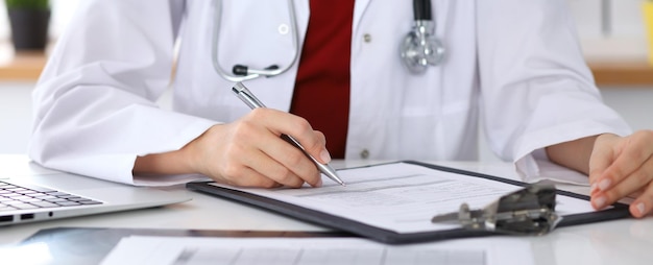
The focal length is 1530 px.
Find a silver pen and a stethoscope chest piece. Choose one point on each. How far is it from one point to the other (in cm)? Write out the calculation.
Silver pen: at (289, 139), depth ≈ 133.7 cm
Stethoscope chest piece: at (421, 48), depth ≈ 167.6 cm
Difference in the image plane ≈ 16.8 cm
Depth difference = 167.6 − 133.7 = 33.9 cm
Straight-line distance = √(difference in the image plane² + depth difference²) = √(16.8² + 33.9²) = 37.8 cm
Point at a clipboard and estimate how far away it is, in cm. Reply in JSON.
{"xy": [387, 233], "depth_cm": 112.6}
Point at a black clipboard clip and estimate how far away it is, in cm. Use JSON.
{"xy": [511, 213], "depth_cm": 115.6}
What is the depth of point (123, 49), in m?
1.635
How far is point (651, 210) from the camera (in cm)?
124.0
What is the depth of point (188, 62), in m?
1.729
